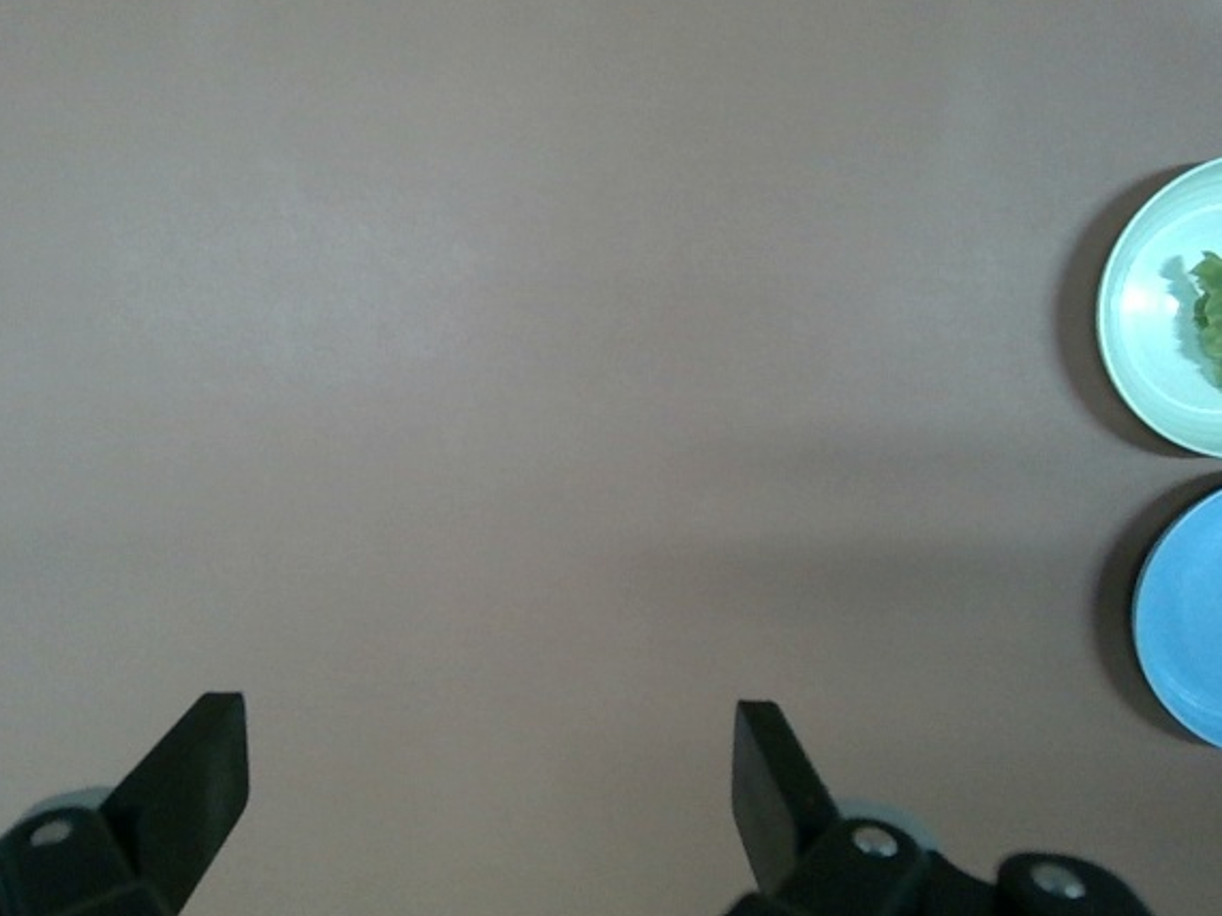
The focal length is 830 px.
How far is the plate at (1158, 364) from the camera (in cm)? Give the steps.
Actual size ≈ 15.4 cm
Edges: (1159, 193), (1159, 431)
Size in the image = 431 − 193 = 238 px
Distance from the camera = focal length × actual size / size in the image = 830 × 15.4 / 238 = 53.7 cm
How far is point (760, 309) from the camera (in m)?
0.56
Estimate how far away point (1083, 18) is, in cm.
53.9
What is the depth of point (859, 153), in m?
0.55
